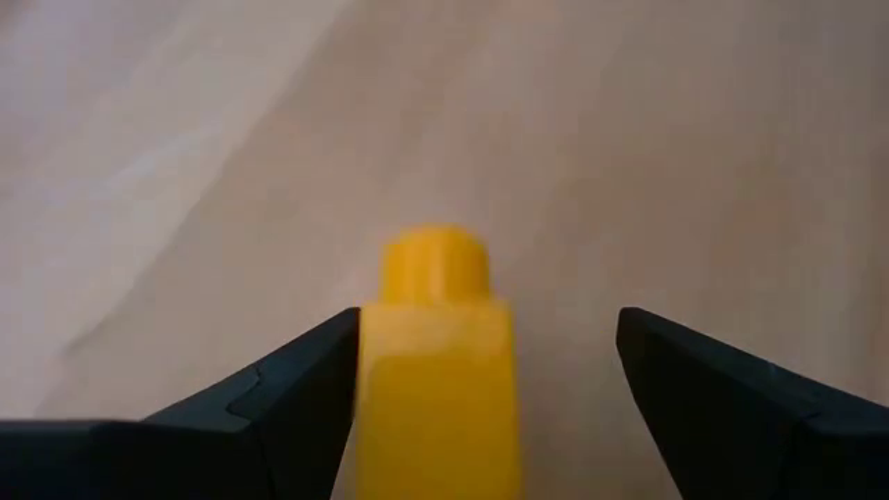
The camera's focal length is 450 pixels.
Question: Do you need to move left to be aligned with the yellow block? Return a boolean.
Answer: True

